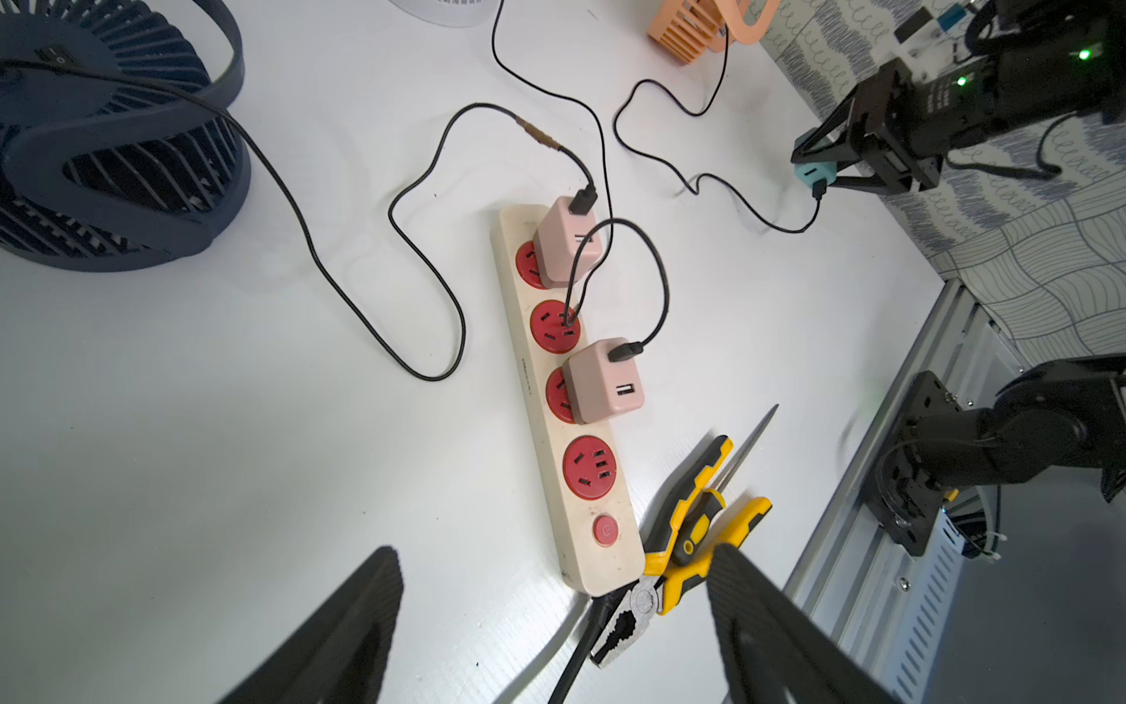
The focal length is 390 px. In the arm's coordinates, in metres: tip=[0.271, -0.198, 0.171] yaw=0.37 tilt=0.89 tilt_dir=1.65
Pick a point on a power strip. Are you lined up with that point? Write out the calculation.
Power strip: pixel (609, 568)
Spot straight below the gripper: (468, 530)
Error right in the image ≈ 0.078 m
Error up in the image ≈ -0.020 m
Image right, in the arm's axes = (cos(yaw), sin(yaw)) = (cos(0.37), sin(0.37)) = (0.932, 0.362)
Image up, in the arm's axes = (-sin(yaw), cos(yaw)) = (-0.362, 0.932)
Move = error right · image right + error up · image up = 0.078 · (0.932, 0.362) + (-0.020) · (-0.362, 0.932) = (0.080, 0.010) m
Goal = tip + move = (0.271, -0.198) + (0.080, 0.010) = (0.351, -0.188) m
Distance to move = √(0.080² + 0.010²) = 0.081 m
Lined up (within 0.02 m)? 0.081 ≥ 0.02, so no
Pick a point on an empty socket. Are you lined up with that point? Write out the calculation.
Empty socket: pixel (591, 469)
Spot straight below the gripper: (468, 530)
Error right in the image ≈ 0.068 m
Error up in the image ≈ 0.032 m
Image right, in the arm's axes = (cos(yaw), sin(yaw)) = (cos(0.37), sin(0.37)) = (0.932, 0.362)
Image up, in the arm's axes = (-sin(yaw), cos(yaw)) = (-0.362, 0.932)
Move = error right · image right + error up · image up = 0.068 · (0.932, 0.362) + 0.032 · (-0.362, 0.932) = (0.052, 0.054) m
Goal = tip + move = (0.271, -0.198) + (0.052, 0.054) = (0.323, -0.144) m
Distance to move = √(0.052² + 0.054²) = 0.075 m
Lined up (within 0.02 m)? 0.075 ≥ 0.02, so no
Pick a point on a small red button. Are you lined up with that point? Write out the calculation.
Small red button: pixel (606, 532)
Spot straight below the gripper: (468, 530)
Error right in the image ≈ 0.077 m
Error up in the image ≈ -0.002 m
Image right, in the arm's axes = (cos(yaw), sin(yaw)) = (cos(0.37), sin(0.37)) = (0.932, 0.362)
Image up, in the arm's axes = (-sin(yaw), cos(yaw)) = (-0.362, 0.932)
Move = error right · image right + error up · image up = 0.077 · (0.932, 0.362) + (-0.002) · (-0.362, 0.932) = (0.072, 0.026) m
Goal = tip + move = (0.271, -0.198) + (0.072, 0.026) = (0.343, -0.172) m
Distance to move = √(0.072² + 0.026²) = 0.077 m
Lined up (within 0.02 m)? 0.077 ≥ 0.02, so no
